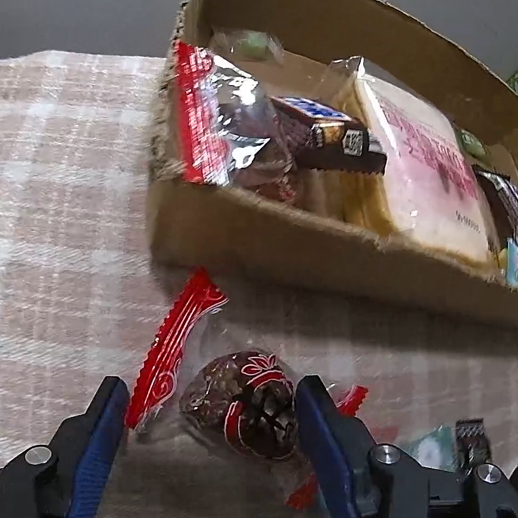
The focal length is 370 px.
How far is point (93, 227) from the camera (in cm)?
14.3
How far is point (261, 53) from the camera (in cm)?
18.3
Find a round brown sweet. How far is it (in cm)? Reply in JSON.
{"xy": [242, 397], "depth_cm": 11.3}
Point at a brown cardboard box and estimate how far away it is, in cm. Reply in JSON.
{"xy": [218, 227], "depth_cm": 10.2}
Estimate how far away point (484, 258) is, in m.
0.13
